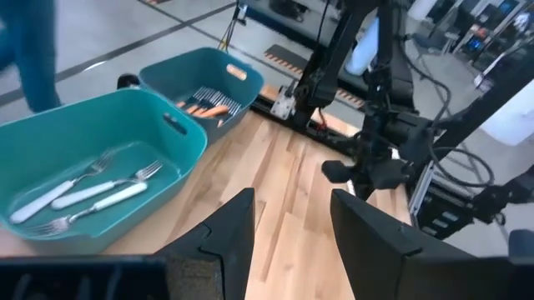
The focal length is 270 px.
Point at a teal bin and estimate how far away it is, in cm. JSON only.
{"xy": [127, 122], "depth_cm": 49.8}
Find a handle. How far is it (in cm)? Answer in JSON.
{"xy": [73, 198], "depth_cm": 41.4}
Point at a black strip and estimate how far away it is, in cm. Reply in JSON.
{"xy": [12, 96], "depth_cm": 152.2}
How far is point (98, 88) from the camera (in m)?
1.800
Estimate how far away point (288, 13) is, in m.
1.029
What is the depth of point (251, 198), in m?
0.096
